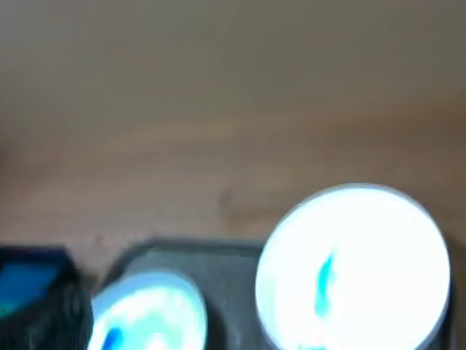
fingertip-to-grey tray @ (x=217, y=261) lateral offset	4 inches to the left
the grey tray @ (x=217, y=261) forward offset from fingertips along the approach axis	13 inches
